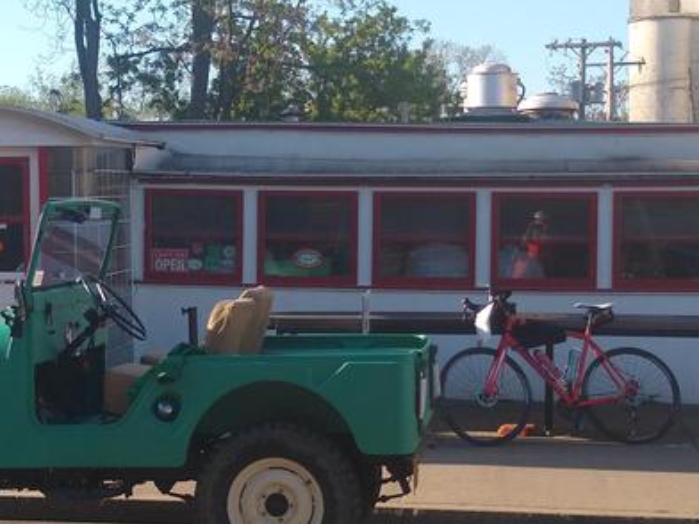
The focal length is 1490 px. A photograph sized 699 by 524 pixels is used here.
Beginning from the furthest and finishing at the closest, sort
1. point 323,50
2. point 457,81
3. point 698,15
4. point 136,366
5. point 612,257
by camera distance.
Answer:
point 698,15 → point 457,81 → point 323,50 → point 612,257 → point 136,366

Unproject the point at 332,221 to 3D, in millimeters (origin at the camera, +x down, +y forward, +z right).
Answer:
(-379, 14199, -163)

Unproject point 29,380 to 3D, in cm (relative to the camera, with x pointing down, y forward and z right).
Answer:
(62, 772, -167)

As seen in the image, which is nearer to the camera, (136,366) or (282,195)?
(136,366)

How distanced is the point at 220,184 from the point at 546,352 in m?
3.61

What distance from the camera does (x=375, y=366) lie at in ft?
25.2

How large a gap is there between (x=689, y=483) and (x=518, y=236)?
4.15 meters

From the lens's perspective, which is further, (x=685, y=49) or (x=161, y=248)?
(x=685, y=49)

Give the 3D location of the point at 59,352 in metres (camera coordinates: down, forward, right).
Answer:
(0.50, 8.17, -1.60)

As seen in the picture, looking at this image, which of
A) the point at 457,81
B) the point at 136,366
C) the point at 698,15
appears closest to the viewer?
the point at 136,366

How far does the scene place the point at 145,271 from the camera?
14.4 meters

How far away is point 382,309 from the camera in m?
14.1

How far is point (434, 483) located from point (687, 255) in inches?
183

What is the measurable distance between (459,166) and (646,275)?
1998 millimetres

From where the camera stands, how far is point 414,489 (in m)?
9.12

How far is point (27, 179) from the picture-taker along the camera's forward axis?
1328 cm

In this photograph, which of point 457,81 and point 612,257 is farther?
point 457,81

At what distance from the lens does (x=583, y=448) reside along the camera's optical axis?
39.0ft

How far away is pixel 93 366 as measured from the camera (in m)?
8.55

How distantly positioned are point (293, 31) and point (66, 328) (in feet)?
70.9

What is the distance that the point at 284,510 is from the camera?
773 centimetres

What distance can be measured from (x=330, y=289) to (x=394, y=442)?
6559 mm

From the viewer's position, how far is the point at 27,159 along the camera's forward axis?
1328 cm
